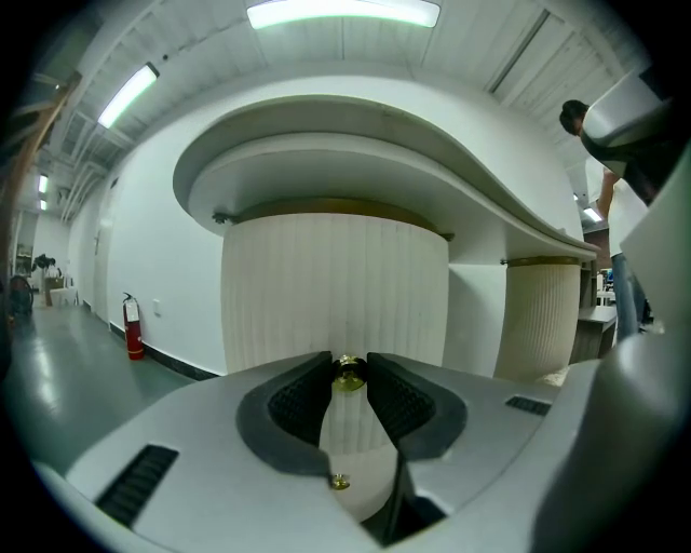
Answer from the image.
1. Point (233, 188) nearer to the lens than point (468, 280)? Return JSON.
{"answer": true}
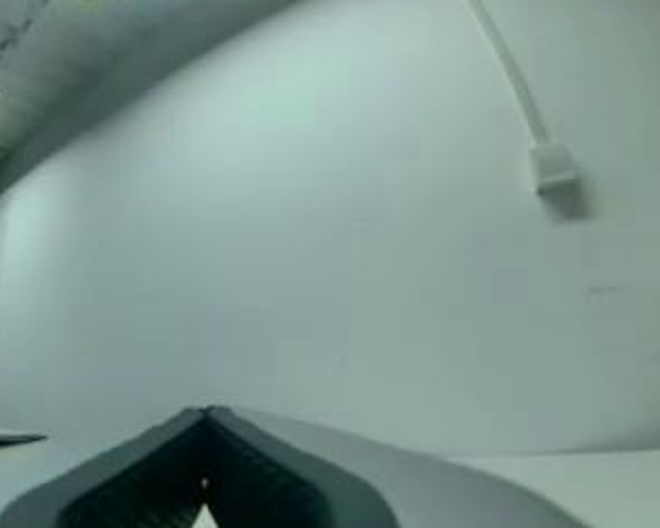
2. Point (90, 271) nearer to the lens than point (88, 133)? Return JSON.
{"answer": true}
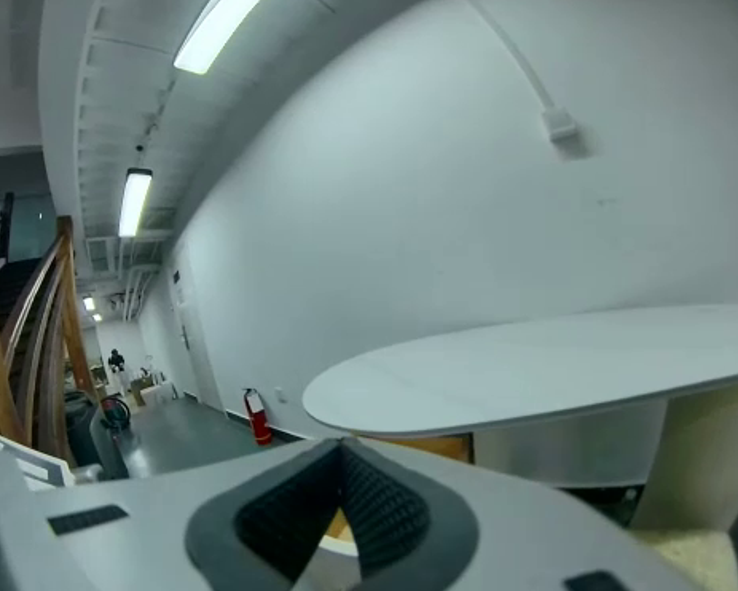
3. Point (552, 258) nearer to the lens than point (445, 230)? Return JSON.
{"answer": true}
